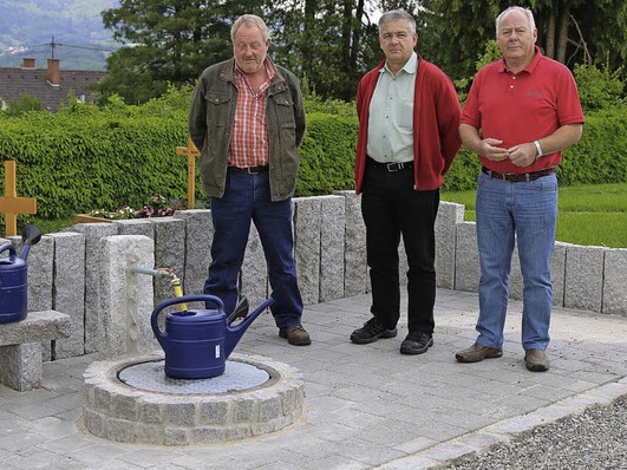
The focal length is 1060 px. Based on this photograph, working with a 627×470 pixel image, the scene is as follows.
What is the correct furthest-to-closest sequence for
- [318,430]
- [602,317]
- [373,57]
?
[373,57], [602,317], [318,430]

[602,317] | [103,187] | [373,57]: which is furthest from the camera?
[373,57]

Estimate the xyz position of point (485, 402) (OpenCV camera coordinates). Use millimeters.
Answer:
(879, 852, 5377)

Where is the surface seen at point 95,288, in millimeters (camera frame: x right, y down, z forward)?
(-1315, 323, 6385)

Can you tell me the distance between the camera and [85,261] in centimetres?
636

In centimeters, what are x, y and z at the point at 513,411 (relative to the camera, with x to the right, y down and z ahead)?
(99, 87, 522)

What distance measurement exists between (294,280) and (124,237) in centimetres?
154

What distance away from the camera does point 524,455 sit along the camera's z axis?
4.62 m

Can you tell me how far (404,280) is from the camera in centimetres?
869

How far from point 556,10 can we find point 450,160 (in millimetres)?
19200

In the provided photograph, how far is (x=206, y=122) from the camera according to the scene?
21.6 ft

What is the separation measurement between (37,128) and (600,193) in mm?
9008

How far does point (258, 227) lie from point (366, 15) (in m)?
28.7

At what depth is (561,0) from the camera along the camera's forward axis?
24.6 m

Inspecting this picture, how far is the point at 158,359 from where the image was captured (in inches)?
214

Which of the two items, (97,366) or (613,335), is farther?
(613,335)

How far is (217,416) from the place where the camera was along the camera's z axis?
4.67 meters

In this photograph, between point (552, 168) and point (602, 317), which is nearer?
point (552, 168)

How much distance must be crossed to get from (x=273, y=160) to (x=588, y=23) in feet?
67.6

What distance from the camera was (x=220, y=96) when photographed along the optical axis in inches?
252

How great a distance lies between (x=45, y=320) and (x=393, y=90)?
8.23 feet

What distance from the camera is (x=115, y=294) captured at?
5.48m

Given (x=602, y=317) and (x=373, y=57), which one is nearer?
(x=602, y=317)
